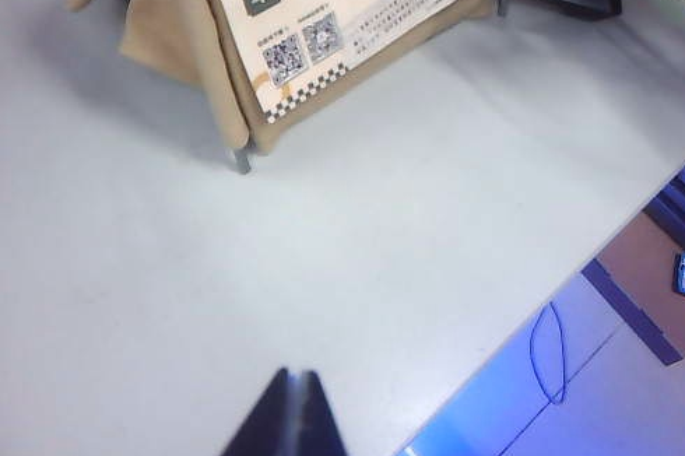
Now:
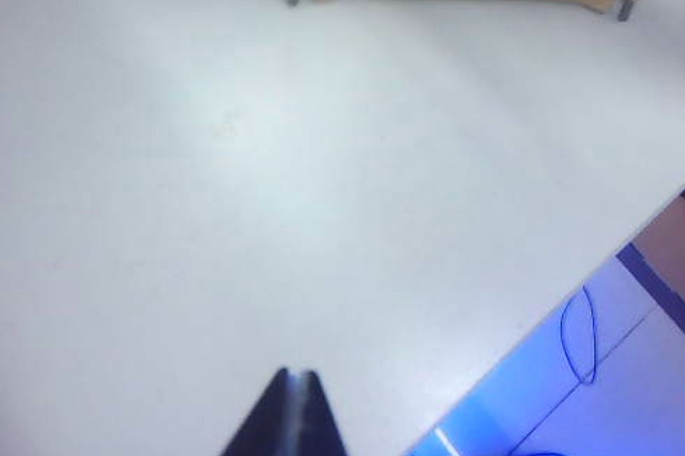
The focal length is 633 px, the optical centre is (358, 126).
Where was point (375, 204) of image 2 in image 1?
[342, 227]
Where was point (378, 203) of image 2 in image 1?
[345, 225]
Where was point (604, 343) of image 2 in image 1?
[573, 362]
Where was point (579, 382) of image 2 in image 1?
[549, 401]
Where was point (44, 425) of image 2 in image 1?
out of view
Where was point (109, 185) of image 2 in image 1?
[72, 210]
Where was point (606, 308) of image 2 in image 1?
[574, 326]
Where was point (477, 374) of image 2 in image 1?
[444, 395]
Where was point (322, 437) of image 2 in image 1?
on the gripper
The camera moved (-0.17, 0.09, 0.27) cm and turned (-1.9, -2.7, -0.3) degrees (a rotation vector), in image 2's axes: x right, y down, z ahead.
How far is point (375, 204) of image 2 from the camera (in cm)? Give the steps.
In image 1: (342, 227)
Lens distortion: small
Corrected for the turn = (342, 227) rotated by (1.9, 2.7, 0.3) degrees = (371, 206)
Disparity in x = 371 - 375 = -4 px, too small to triangulate
Depth by eye ~ 27.5 cm
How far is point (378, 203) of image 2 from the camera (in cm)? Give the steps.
In image 1: (345, 225)
Lens distortion: small
Corrected for the turn = (345, 225) rotated by (1.9, 2.7, 0.3) degrees = (374, 204)
Disparity in x = 374 - 378 = -4 px, too small to triangulate
Depth by eye ~ 27.6 cm
